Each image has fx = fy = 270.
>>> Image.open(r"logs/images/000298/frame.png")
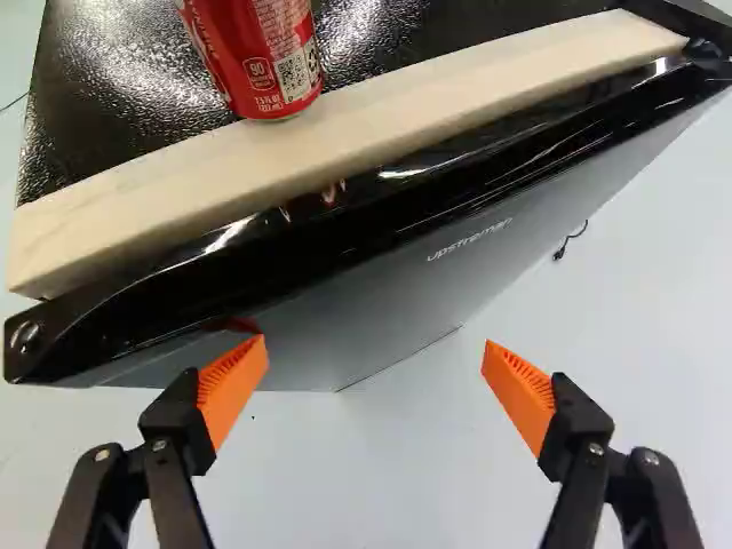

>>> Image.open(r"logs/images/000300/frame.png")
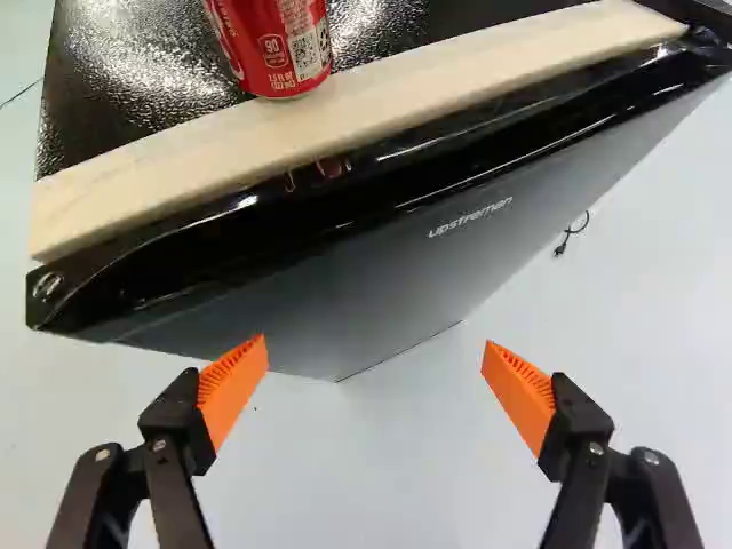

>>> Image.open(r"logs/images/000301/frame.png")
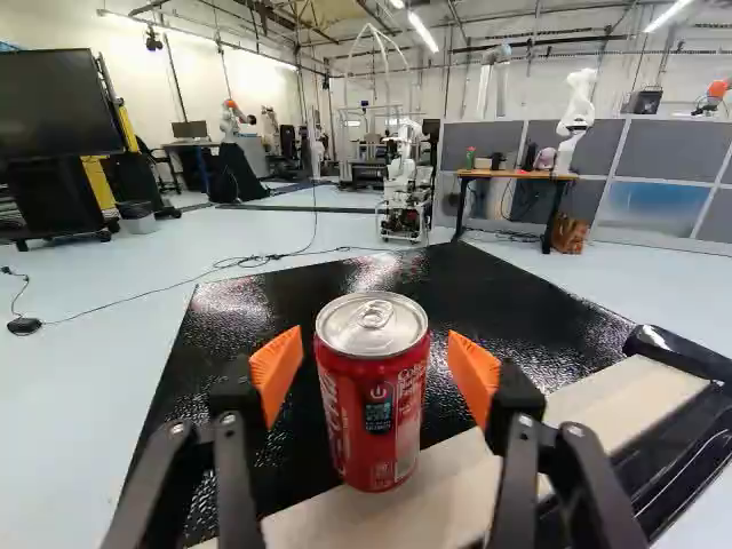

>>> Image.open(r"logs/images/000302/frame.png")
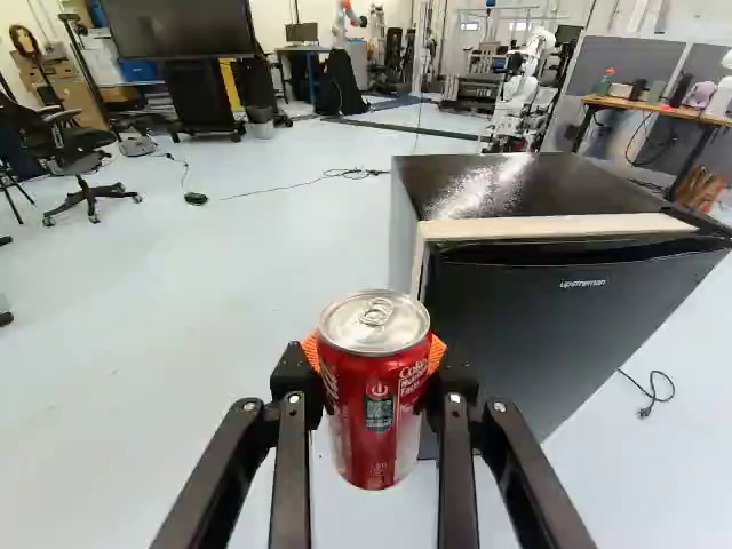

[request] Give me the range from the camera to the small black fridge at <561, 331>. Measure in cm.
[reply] 47.2 cm.
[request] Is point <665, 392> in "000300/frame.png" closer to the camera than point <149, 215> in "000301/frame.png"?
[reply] Yes.
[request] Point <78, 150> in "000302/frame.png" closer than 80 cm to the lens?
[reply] No.
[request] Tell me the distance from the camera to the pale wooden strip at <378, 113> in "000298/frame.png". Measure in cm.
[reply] 15.2 cm.
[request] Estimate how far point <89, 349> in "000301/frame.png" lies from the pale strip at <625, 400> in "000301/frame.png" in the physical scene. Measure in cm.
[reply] 217.4 cm.
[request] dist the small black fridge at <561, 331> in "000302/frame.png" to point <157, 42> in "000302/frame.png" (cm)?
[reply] 447.7 cm.
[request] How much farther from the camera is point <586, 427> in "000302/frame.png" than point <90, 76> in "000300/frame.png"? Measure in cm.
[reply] 76.4 cm.
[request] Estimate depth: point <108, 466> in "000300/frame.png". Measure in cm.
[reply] 9.6 cm.
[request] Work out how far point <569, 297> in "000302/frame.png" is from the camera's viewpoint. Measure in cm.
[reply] 41.9 cm.
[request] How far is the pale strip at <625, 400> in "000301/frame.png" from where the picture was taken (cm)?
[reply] 21.0 cm.
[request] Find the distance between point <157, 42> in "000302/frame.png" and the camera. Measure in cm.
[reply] 282.6 cm.
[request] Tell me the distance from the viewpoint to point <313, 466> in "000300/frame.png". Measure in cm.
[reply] 76.9 cm.
